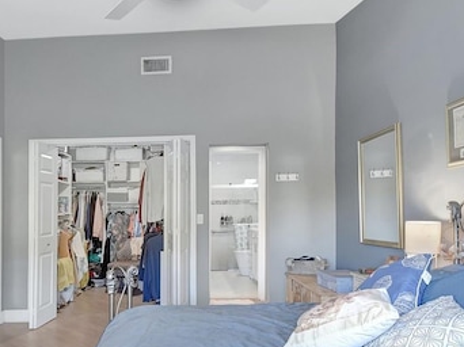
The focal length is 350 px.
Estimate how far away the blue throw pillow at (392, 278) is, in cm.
150.5
